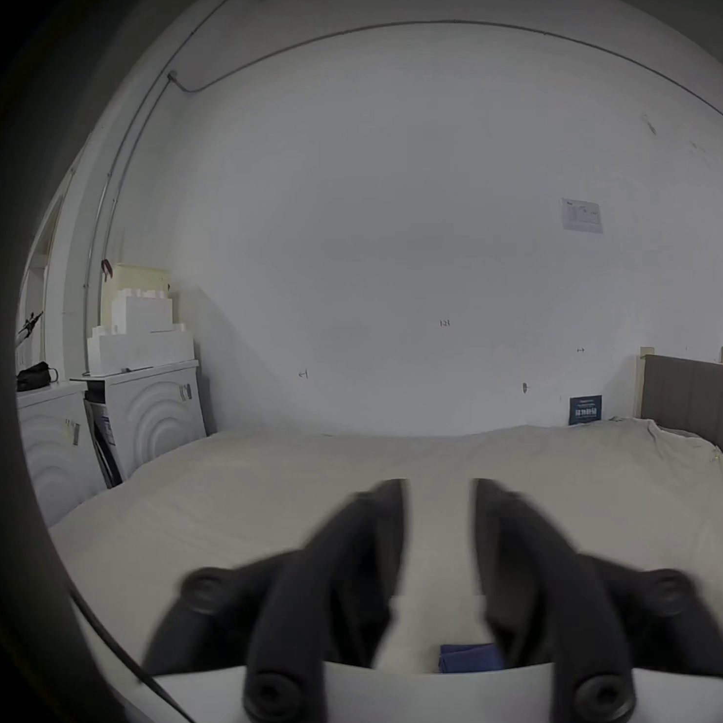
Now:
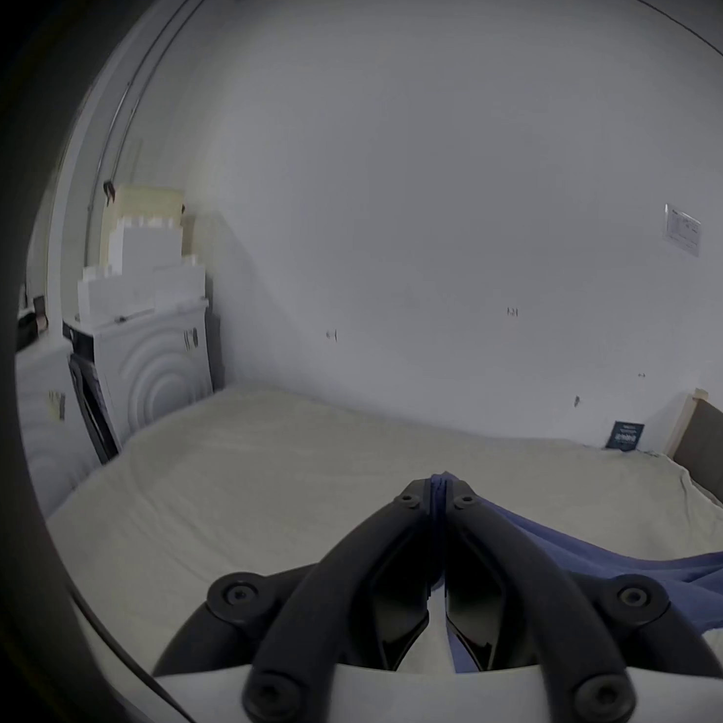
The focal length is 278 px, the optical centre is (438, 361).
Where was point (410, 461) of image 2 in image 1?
[378, 458]
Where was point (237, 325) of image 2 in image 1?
[224, 380]
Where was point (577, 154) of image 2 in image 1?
[472, 184]
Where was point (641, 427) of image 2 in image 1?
[599, 398]
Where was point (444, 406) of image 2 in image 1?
[407, 417]
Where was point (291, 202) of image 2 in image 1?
[257, 270]
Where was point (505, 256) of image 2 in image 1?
[429, 279]
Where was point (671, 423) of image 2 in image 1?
[629, 387]
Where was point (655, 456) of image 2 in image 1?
[620, 420]
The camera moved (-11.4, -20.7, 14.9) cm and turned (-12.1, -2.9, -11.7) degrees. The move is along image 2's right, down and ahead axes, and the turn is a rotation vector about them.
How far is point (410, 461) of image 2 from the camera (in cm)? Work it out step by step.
Same point in image 1: (378, 458)
Lens distortion: small
Corrected for the turn = (378, 458) rotated by (12.1, 2.9, 11.7) degrees = (383, 384)
Parallax in y = 384 - 461 = -77 px
Pixels from centre = 384 - 361 = 23 px
Depth = (focal length * move down - pixels from centre * move ahead) / parallax = (278 * (-20.7) - 23 * 14.9) / (-77) = (-5754.6 - 342.7) / (-77) = -6097.3 / (-77) = 79.2 cm
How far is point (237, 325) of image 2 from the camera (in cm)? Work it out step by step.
Same point in image 1: (224, 380)
Lens distortion: too large to triangulate
Depth by eye ≈ 104.1 cm
